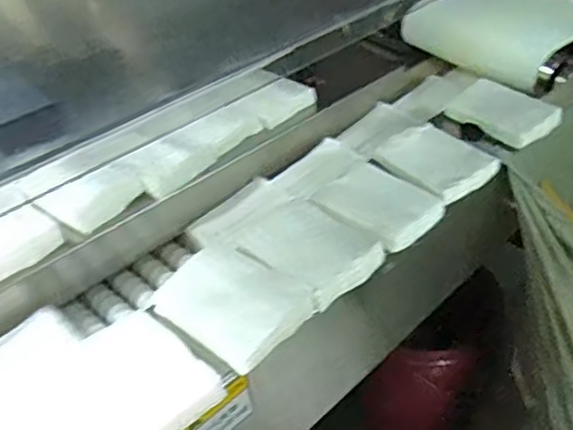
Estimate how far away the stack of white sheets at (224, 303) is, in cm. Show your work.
Opposite edges: (183, 264), (285, 340)
Physical span ≈ 9.6 cm
Span in the image = sqrt((285 - 183)^2 + (340 - 264)^2) = 127 px
Focal length ≈ 640 px
Distance from the camera = focal length * physical span / span in the image = 640 * 9.6 / 127 = 48.4 cm
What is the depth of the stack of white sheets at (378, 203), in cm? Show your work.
Opposite edges: (312, 197), (444, 212)
Physical span ≈ 11.8 cm
Span in the image = sqrt((444 - 312)^2 + (212 - 197)^2) = 133 px
Distance from the camera = focal length * physical span / span in the image = 640 * 11.8 / 133 = 56.8 cm
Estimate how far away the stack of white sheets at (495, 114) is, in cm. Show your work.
Opposite edges: (456, 97), (549, 133)
Physical span ≈ 10.5 cm
Span in the image = sqrt((549 - 456)^2 + (133 - 97)^2) = 100 px
Distance from the camera = focal length * physical span / span in the image = 640 * 10.5 / 100 = 67.2 cm
